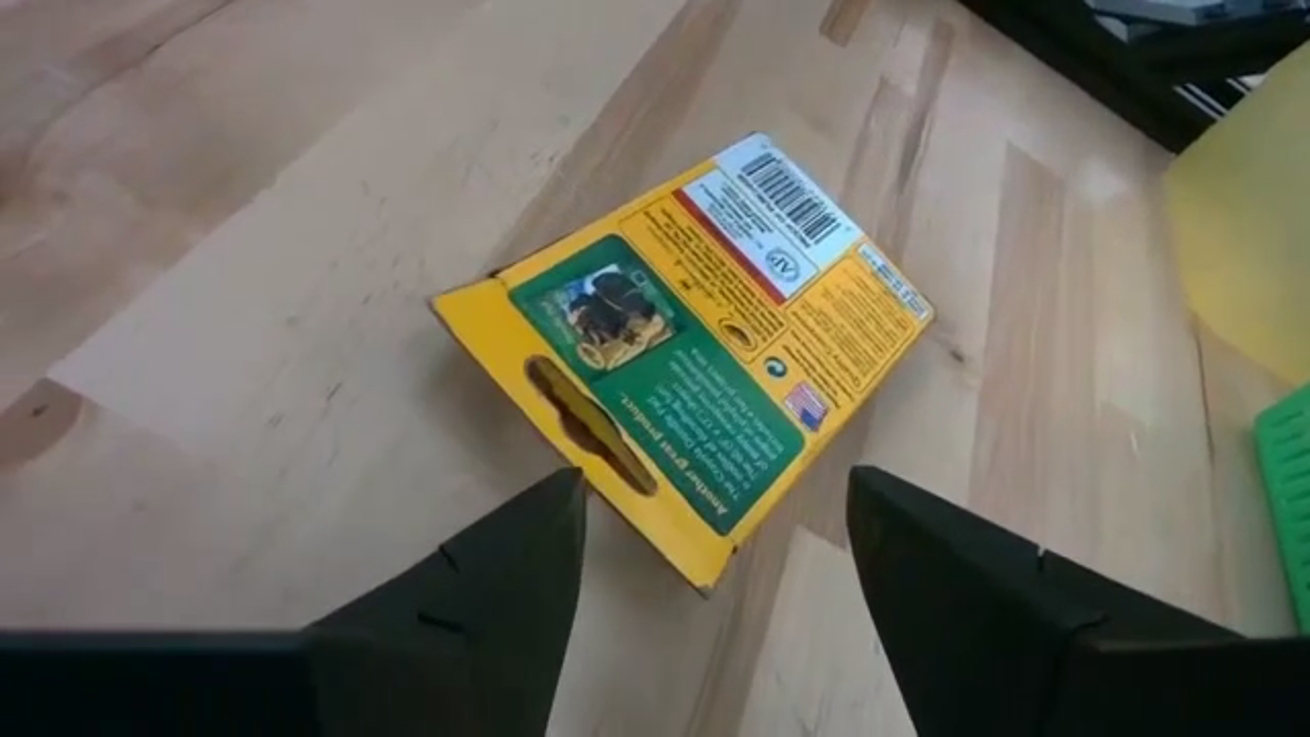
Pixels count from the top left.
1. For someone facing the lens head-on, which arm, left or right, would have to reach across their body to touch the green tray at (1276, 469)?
right
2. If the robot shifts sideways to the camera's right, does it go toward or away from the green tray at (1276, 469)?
toward
